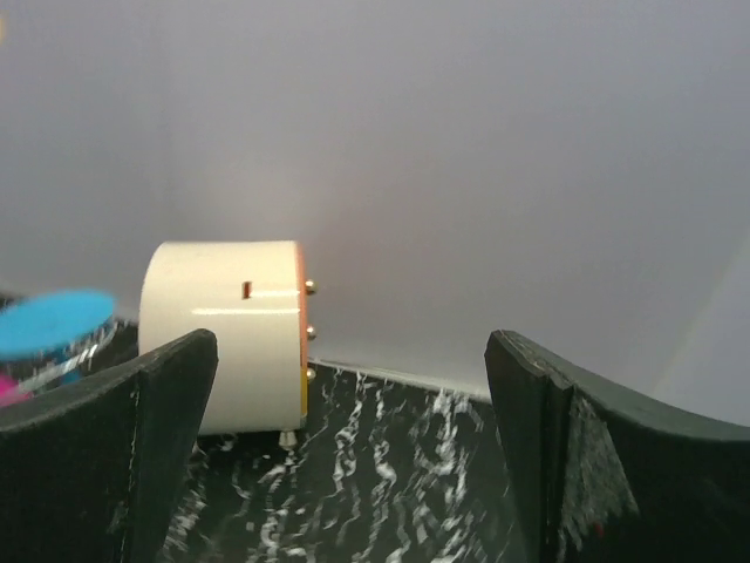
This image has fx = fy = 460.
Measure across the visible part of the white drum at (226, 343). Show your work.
Real size ≈ 23.0 cm
Endpoints: (225, 241), (228, 433)
Size in the image = sqrt((228 - 225)^2 + (433 - 241)^2) = 192 px
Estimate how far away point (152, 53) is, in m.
0.603
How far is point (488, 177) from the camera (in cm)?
61.0
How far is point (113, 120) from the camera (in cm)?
65.7
